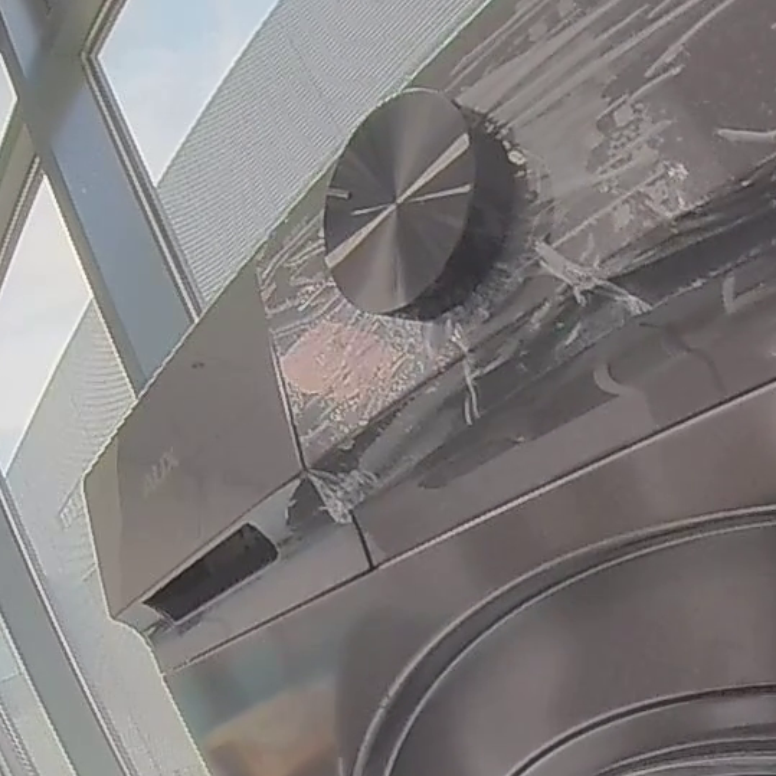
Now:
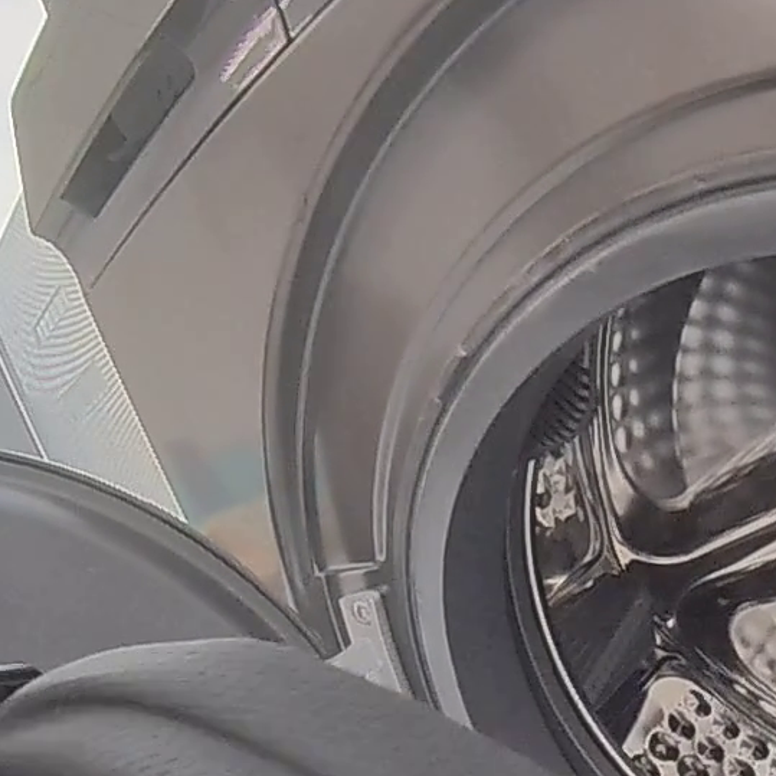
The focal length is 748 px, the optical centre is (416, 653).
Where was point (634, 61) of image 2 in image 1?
[682, 657]
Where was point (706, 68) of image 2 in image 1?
[743, 675]
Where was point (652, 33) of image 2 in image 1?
[699, 641]
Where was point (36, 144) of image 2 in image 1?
[113, 540]
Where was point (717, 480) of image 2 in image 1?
hidden
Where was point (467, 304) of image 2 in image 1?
out of view
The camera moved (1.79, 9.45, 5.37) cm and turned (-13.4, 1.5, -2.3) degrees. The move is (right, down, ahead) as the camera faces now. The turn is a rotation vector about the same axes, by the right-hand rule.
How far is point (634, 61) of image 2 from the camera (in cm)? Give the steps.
Same point in image 1: (682, 657)
Lens distortion: too large to triangulate
Depth by eye ≈ 14.1 cm
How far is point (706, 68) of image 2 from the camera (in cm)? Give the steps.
Same point in image 1: (743, 675)
Lens distortion: too large to triangulate
Depth by eye ≈ 13.3 cm
